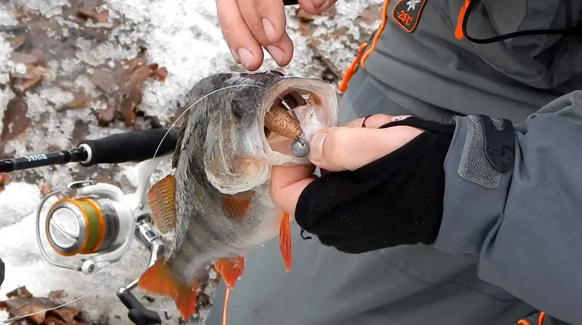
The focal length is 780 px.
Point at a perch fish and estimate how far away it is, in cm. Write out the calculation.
Location: (231, 176)
Endpoints: (168, 296), (284, 75)
Apparent size = √((284 - 168)² + (296 - 75)²) = 250 px
Physical size ≈ 18.5 cm
Distance = focal length × physical size / apparent size = 780 × 18.5 / 250 = 57.7 cm
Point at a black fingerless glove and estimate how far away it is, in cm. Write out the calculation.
Location: (383, 195)
Endpoints: (313, 233), (454, 130)
Apparent size = √((454 - 313)² + (233 - 130)²) = 175 px
Physical size ≈ 10.9 cm
Distance = focal length × physical size / apparent size = 780 × 10.9 / 175 = 48.6 cm
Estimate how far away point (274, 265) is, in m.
0.772
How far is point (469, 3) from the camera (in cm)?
61.4
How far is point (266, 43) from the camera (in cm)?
57.7
